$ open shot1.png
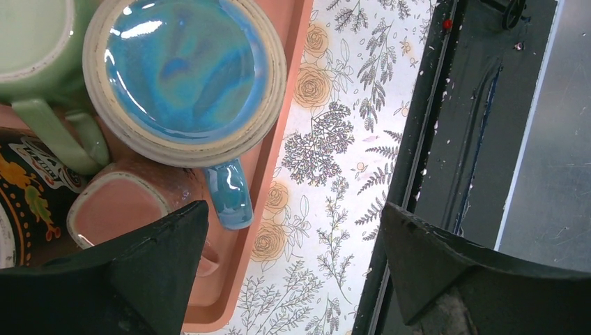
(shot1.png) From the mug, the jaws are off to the right as seen in the photo.
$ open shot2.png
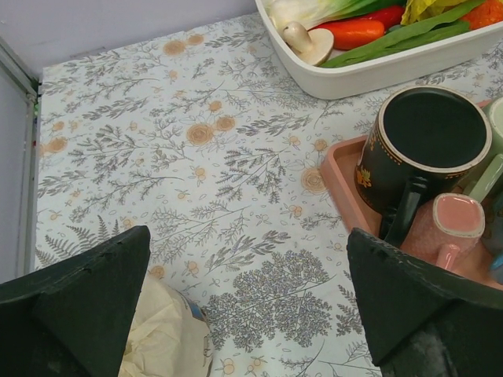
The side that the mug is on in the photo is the right.
